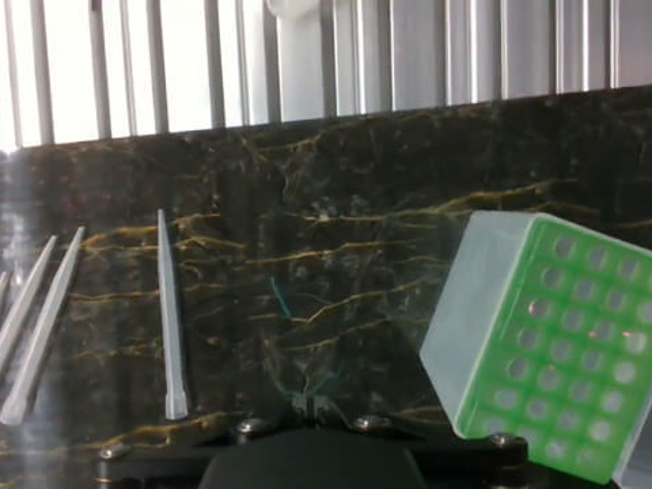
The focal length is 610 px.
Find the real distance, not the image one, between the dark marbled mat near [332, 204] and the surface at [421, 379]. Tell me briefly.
The distance is about 0.147 meters.
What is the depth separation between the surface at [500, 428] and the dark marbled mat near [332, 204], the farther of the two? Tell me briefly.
About 0.120 meters.
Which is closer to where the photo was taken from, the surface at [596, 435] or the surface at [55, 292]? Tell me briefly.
Should be the surface at [596, 435].
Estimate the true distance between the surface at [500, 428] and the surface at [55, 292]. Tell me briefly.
approx 0.314 meters
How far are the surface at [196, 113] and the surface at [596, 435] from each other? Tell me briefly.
Looks like 0.321 meters.
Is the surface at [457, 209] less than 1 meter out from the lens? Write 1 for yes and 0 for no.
1
